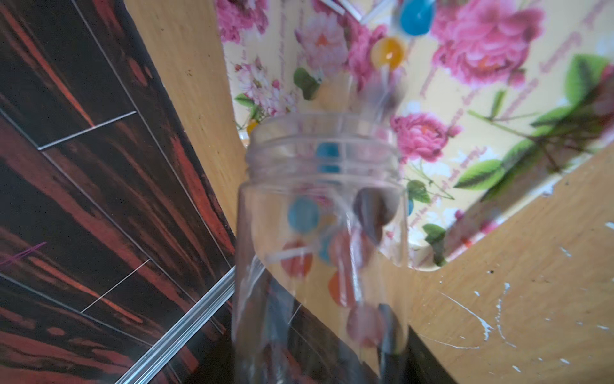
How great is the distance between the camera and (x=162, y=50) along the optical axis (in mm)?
240

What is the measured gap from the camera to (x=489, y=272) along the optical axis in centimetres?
14.6

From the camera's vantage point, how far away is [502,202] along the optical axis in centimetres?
11.3

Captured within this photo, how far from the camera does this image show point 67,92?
0.807ft

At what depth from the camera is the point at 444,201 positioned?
134mm

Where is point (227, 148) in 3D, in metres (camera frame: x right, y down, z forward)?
(-0.111, -0.055, 0.275)

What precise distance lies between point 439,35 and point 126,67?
0.362m

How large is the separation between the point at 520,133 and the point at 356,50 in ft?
0.280

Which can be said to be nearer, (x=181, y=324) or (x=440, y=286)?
(x=440, y=286)

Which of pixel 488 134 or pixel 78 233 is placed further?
pixel 78 233

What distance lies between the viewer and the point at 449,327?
20.6 cm

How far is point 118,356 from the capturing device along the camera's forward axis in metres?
0.410

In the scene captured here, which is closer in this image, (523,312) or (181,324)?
(523,312)

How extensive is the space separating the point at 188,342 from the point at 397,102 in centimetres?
65.4

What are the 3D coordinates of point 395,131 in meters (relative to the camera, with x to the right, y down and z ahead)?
(0.048, -0.035, 0.127)

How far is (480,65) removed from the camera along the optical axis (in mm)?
90

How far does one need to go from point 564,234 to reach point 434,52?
107 mm

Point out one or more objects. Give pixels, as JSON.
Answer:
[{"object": "jar", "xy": [319, 199]}]
